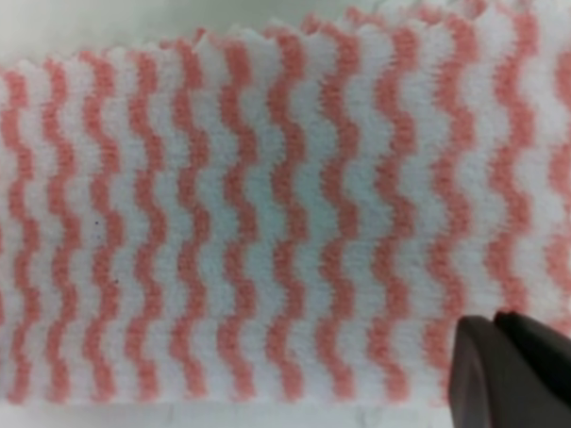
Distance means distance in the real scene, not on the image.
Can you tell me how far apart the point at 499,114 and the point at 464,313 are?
5.3cm

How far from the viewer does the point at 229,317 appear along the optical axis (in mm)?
166

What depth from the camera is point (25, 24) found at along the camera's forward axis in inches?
6.98

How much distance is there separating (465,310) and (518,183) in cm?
3.6

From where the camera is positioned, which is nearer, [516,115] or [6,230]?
[516,115]

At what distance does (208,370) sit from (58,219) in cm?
6.5

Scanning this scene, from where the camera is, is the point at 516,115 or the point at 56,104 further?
the point at 56,104

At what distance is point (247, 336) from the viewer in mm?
165

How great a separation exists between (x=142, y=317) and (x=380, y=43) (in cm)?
10.4

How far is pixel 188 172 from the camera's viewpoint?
0.168m

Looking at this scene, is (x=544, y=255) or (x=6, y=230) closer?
(x=544, y=255)

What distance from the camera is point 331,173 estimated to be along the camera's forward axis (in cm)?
16.0

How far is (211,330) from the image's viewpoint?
16.7 cm

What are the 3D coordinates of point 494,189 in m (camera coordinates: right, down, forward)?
(0.054, -0.006, 0.152)

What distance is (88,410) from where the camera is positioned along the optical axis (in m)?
0.176

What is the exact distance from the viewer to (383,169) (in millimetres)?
157

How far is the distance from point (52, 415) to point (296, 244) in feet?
0.313

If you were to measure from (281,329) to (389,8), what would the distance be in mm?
93

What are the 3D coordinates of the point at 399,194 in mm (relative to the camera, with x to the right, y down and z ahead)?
(31, -5, 156)

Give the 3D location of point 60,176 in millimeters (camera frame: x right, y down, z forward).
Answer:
(-69, -11, 175)

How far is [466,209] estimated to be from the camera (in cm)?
15.4
